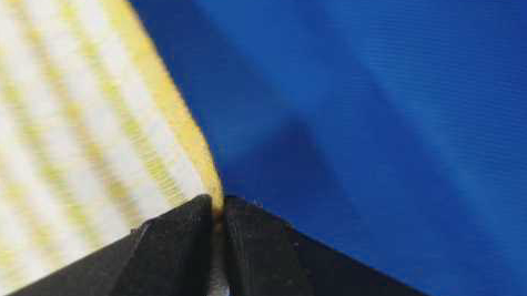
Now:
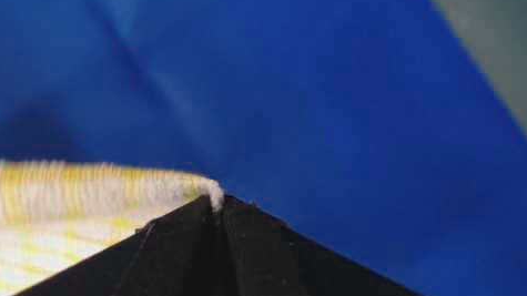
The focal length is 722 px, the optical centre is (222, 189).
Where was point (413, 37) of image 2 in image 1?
out of view
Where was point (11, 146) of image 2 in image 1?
out of view
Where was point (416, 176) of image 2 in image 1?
out of view
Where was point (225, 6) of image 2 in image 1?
out of view
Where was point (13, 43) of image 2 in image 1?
out of view
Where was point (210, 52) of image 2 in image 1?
out of view
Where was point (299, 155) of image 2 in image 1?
out of view
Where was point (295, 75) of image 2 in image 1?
out of view
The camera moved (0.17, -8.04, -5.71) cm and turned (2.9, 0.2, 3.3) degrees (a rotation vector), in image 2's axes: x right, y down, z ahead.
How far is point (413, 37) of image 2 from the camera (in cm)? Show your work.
In image 1: out of view, so can't triangulate
Estimated depth ≈ 30.0 cm
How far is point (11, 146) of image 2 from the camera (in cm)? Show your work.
In image 1: out of view, so can't triangulate
Estimated depth ≈ 28.8 cm
